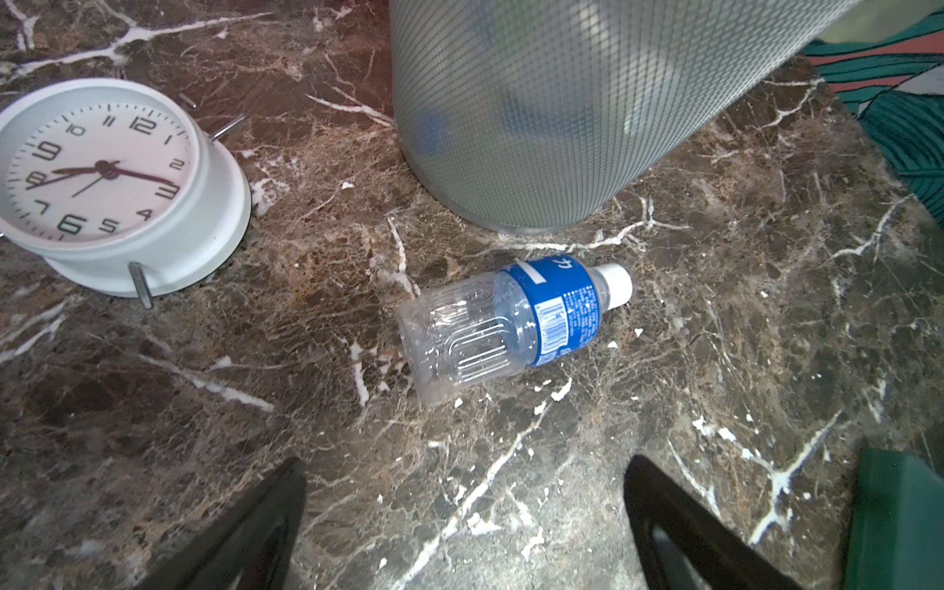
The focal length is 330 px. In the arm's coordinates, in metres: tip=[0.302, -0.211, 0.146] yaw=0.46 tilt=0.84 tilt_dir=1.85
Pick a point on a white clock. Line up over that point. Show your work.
White clock: at (102, 168)
Where the gripper would land: (418, 443)
Offset right in the image ≈ -0.183 m
Offset up in the image ≈ 0.134 m
Image right, in the arm's axes = (cos(yaw), sin(yaw)) = (cos(0.46), sin(0.46)) = (0.896, 0.444)
Image up, in the arm's axes = (-sin(yaw), cos(yaw)) = (-0.444, 0.896)
Move = offset right × image right + offset up × image up = -0.183 × (0.896, 0.444) + 0.134 × (-0.444, 0.896) = (-0.223, 0.039) m
Goal = tip + move = (0.302, -0.211) + (-0.223, 0.039) = (0.079, -0.172) m
Distance to move = √((-0.223)² + 0.039²) = 0.226 m
Lined up to begin with (within 0.02 m)? 0.226 ≥ 0.02, so no
